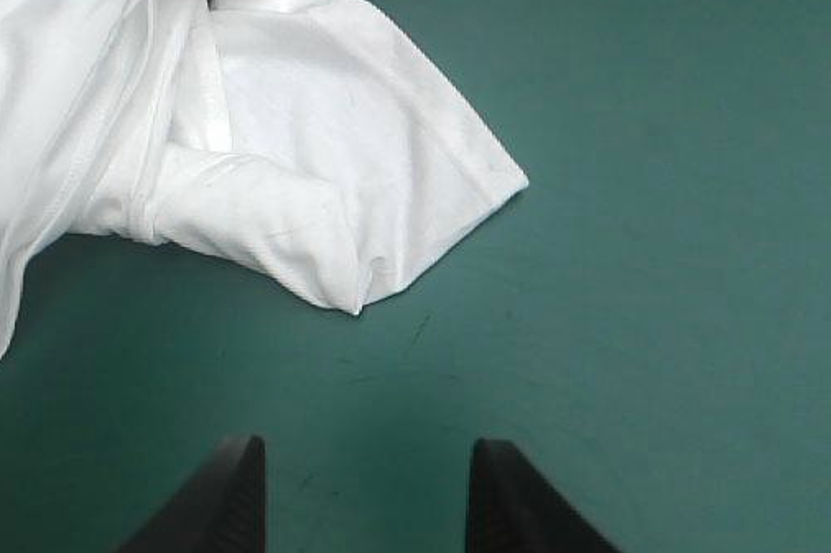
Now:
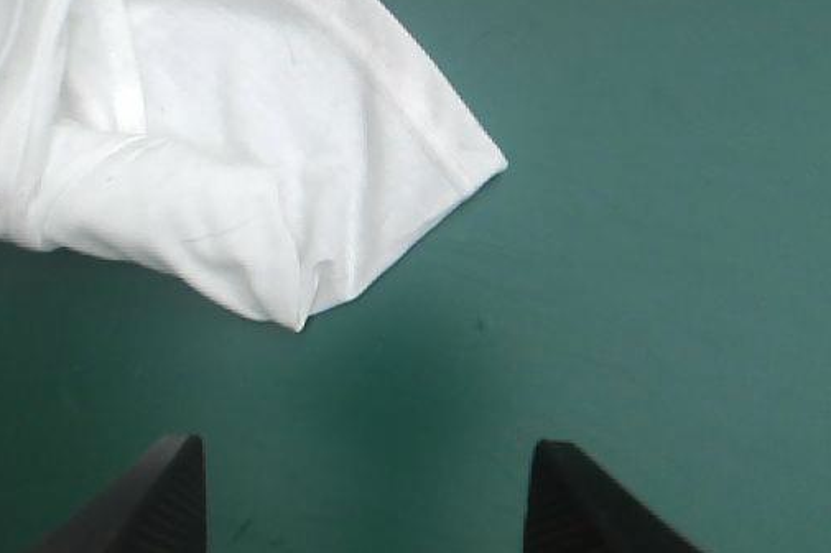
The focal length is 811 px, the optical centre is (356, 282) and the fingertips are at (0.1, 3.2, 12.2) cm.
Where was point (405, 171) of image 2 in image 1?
[444, 188]
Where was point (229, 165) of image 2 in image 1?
[303, 178]
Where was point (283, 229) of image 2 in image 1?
[346, 229]
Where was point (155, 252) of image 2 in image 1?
[243, 245]
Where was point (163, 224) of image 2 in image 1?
[250, 222]
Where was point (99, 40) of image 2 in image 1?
[198, 83]
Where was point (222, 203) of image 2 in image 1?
[297, 207]
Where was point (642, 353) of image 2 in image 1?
[638, 340]
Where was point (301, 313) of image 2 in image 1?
[358, 301]
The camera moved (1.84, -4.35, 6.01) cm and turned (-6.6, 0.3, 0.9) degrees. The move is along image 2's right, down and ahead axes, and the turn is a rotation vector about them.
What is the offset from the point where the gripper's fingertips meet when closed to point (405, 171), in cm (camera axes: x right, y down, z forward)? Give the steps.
Same point in image 1: (444, 188)
Lens distortion: small
Corrected for the turn = (444, 188) rotated by (6.6, -0.3, -0.9) degrees = (439, 90)
Disparity in y = 90 - 171 = -81 px
Pixels from centre = 90 - 282 = -192 px
Depth = (focal length * move down - pixels from centre * move ahead) / disparity = (811 * (-4.35) - (-192) * 6.01) / (-81) = (-3527.85 - (-1153.92)) / (-81) = -2373.93 / (-81) = 29.3 cm
Right of the camera = (x - centre x) * depth / focal length = (405 - 356) * 29.3 / 811 = 1.8 cm
Down from the camera = (y - centre y) * depth / focal length = (171 - 282) * 29.3 / 811 = -4.0 cm
Offset = (right, down, depth) - fingertips = (1.8, -4.0, 29.3) - (0.1, 3.2, 12.2) = (1.7, -7.2, 17.1) cm
Between the fingers? no
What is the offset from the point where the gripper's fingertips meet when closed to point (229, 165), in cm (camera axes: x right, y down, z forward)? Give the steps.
Same point in image 1: (303, 178)
Lens distortion: small
Corrected for the turn = (303, 178) rotated by (6.6, -0.3, -0.9) degrees = (295, 82)
Disparity in y = 82 - 165 = -83 px
Pixels from centre = 82 - 282 = -200 px
Depth = (focal length * move down - pixels from centre * move ahead) / disparity = (811 * (-4.35) - (-200) * 6.01) / (-83) = (-3527.85 - (-1202)) / (-83) = -2325.85 / (-83) = 28.0 cm
Right of the camera = (x - centre x) * depth / focal length = (229 - 356) * 28.0 / 811 = -4.4 cm
Down from the camera = (y - centre y) * depth / focal length = (165 - 282) * 28.0 / 811 = -4.0 cm
Offset = (right, down, depth) - fingertips = (-4.4, -4.0, 28.0) - (0.1, 3.2, 12.2) = (-4.5, -7.2, 15.8) cm
Between the fingers? no
